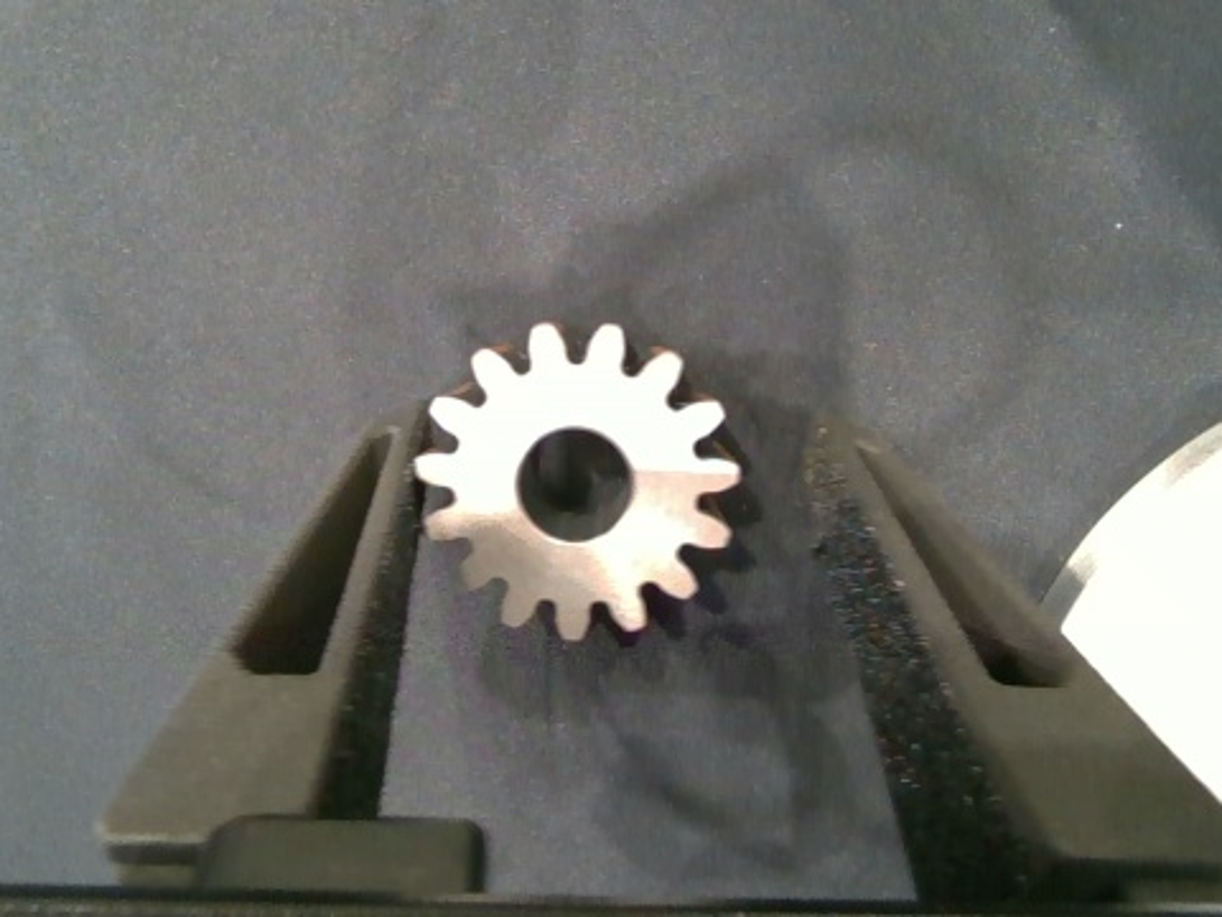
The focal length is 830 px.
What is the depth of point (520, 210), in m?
0.13
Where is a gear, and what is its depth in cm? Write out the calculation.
Pixel: (576, 546)
Opposite edges: (474, 354), (679, 598)
Span in the image = sqrt((679 - 474)^2 + (598 - 354)^2) = 319 px
Physical span: about 4.1 cm
Depth = focal length * physical span / span in the image = 830 * 4.1 / 319 = 10.7 cm
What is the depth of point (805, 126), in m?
0.12
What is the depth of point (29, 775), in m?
0.15
